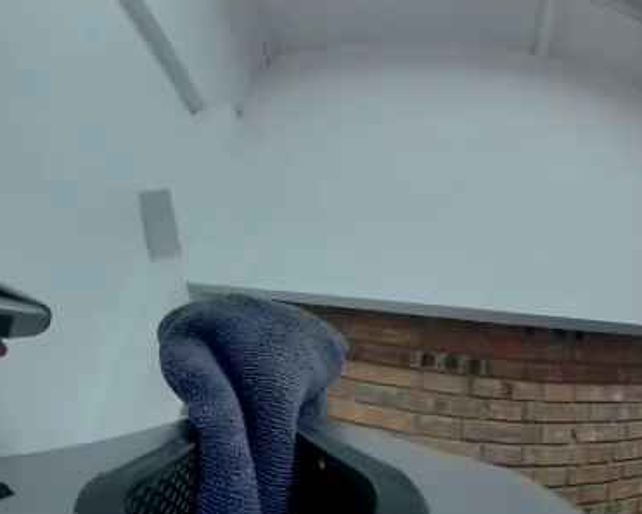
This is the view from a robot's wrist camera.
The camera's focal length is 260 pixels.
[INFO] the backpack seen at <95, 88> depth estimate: No backpack in this image
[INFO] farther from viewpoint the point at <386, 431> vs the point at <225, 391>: The point at <386, 431>
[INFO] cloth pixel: <241, 421>
